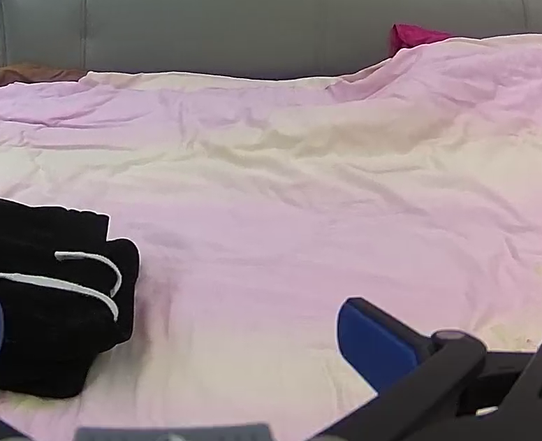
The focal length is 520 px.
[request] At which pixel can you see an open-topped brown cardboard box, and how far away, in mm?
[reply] I don't see the open-topped brown cardboard box anywhere in the frame.
[request] Locate the bare cover and estimate the distance from the camera (mm).
[reply] (x=390, y=195), 786 mm
